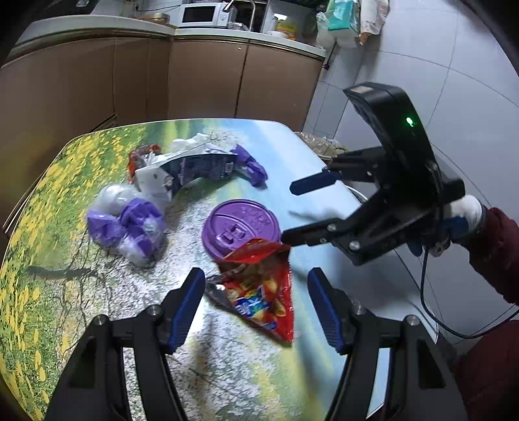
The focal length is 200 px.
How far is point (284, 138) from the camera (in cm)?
43.3
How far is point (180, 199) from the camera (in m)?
0.24
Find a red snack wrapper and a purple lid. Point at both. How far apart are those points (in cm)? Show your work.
Red snack wrapper: at (253, 284), depth ≈ 14.2 cm
Purple lid: at (235, 221), depth ≈ 20.0 cm
Offset across the image ≈ 4.9 cm
Depth offset = 20.0 - 14.2 = 5.8 cm
Distance = √(offset across the image² + depth offset²) = √(4.9² + 5.8²) = 7.6 cm
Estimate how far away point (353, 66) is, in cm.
75.4
